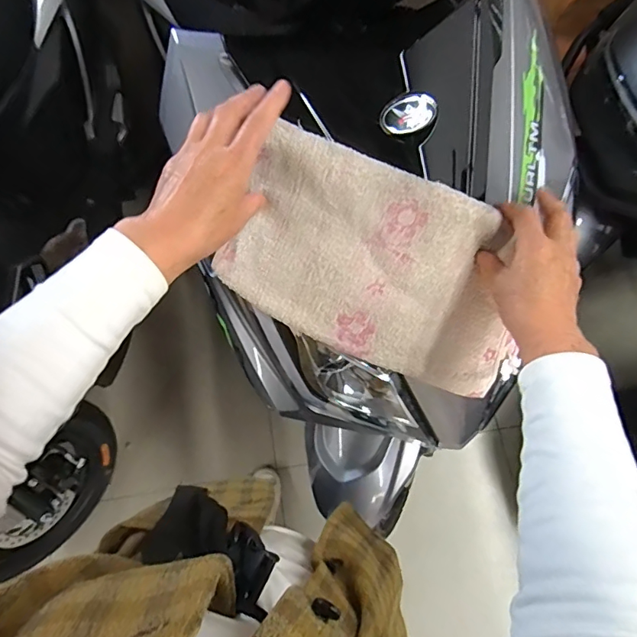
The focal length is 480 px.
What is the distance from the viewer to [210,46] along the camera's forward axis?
1.472 feet

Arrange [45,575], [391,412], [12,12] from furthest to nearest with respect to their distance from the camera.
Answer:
[12,12] → [391,412] → [45,575]

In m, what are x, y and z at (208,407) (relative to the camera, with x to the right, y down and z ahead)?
(-0.305, 0.246, 1.329)

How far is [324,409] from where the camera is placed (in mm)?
621

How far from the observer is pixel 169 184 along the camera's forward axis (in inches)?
14.91

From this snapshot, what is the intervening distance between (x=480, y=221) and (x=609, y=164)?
0.631 meters

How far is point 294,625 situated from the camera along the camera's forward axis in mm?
235

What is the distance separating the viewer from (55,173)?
3.597 ft

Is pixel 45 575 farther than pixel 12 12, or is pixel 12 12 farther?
pixel 12 12

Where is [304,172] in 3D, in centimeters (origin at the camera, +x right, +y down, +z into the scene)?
(-1.2, -12.8, 42.1)

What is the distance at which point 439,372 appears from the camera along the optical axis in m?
0.495

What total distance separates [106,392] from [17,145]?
618 millimetres

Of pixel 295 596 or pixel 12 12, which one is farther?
pixel 12 12

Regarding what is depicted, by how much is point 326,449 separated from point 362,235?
1.500 ft

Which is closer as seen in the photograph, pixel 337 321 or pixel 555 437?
pixel 555 437

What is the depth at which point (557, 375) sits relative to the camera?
0.348 metres

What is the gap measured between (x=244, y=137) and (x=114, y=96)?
95.0cm

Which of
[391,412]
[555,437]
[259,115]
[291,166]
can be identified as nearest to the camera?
[555,437]

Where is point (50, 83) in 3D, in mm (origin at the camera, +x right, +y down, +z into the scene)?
(-555, -487, 996)

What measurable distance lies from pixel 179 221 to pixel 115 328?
0.308 ft

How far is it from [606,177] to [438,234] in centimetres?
65.4

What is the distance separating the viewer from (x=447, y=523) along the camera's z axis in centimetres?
102.7

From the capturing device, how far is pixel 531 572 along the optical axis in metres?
0.300
